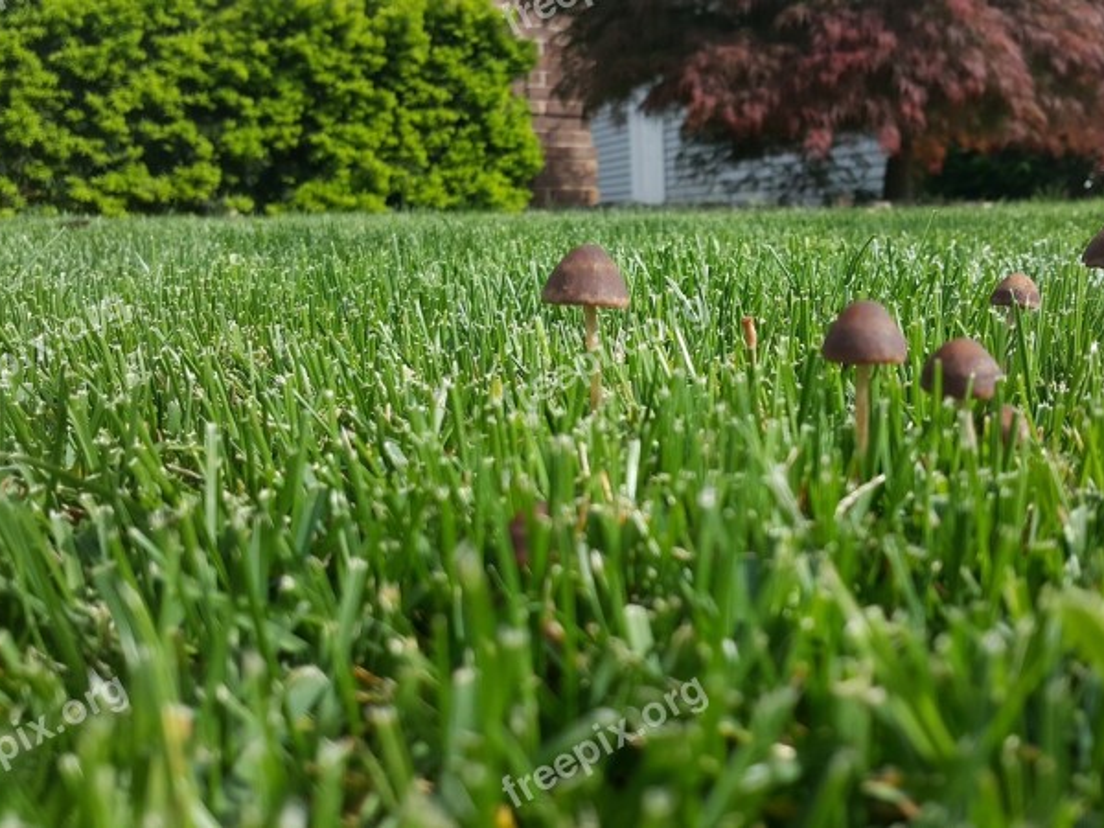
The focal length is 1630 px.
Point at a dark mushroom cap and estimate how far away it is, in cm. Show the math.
Pixel: (865, 337)
Edge pixels: (827, 335), (904, 339)
Apparent span = sqrt((904 - 827)^2 + (339 - 335)^2) = 77 px
Actual span: about 1.8 cm
Distance from the camera = focal length * actual span / apparent span = 1630 * 1.8 / 77 = 38.1 cm
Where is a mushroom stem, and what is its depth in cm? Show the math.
Pixel: (593, 354)
Edge pixels: (589, 306), (597, 409)
Apparent span = sqrt((597 - 589)^2 + (409 - 306)^2) = 103 px
Actual span: about 3.1 cm
Distance from the camera = focal length * actual span / apparent span = 1630 * 3.1 / 103 = 49.1 cm
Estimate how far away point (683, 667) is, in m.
0.307
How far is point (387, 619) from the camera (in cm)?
32.9
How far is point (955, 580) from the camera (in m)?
0.336
